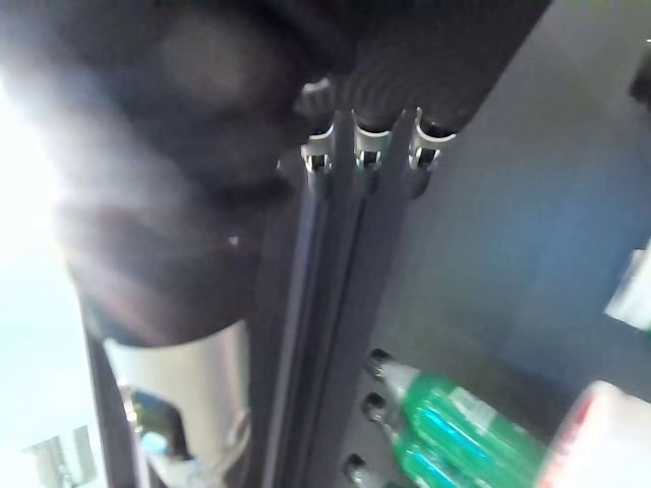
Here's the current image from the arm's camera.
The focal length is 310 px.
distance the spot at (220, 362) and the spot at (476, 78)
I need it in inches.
approx. 3.3 inches
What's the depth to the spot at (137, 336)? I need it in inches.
approx. 2.4 inches
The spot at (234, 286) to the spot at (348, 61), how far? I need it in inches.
approx. 1.9 inches
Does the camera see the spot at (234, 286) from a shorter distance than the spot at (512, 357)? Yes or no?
yes
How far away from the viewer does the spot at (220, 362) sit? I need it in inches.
approx. 2.7 inches
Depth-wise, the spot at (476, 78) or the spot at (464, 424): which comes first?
the spot at (476, 78)
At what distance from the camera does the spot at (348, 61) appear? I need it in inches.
approx. 2.2 inches
